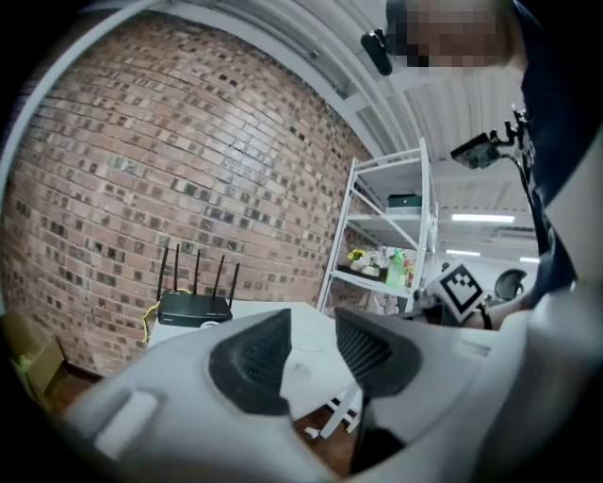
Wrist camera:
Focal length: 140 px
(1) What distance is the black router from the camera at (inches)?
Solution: The distance from the camera to the black router is 15.1 inches.
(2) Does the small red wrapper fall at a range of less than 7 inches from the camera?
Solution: There isn't a small red wrapper in this view.
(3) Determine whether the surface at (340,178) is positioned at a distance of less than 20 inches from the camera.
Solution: No
